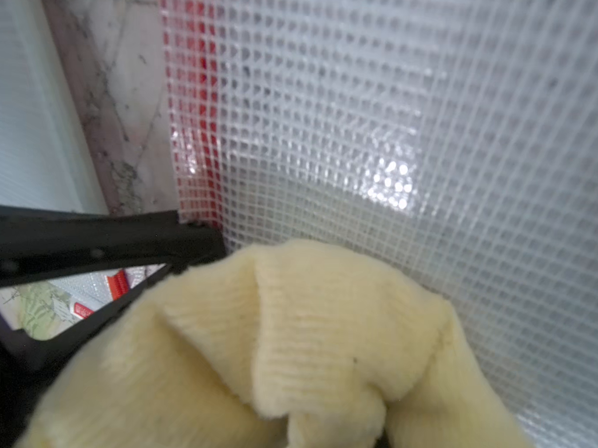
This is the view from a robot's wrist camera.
(1) Tell me which of the spot at pixel column 325, row 203 and the spot at pixel column 570, row 247 sits nearer to the lens.
Solution: The spot at pixel column 325, row 203 and the spot at pixel column 570, row 247 differ in depth, and the closer of them is the spot at pixel column 570, row 247.
(2) Range to the spot at pixel column 268, row 30?
Solution: From the lens, the spot at pixel column 268, row 30 is about 71mm away.
(3) Check whether the spot at pixel column 16, row 159 lies at a greater depth than the spot at pixel column 268, row 83.
Solution: Yes.
(4) I want to know how far the spot at pixel column 307, row 172 is from the camera.
Solution: The distance between the lens and the spot at pixel column 307, row 172 is 81mm.
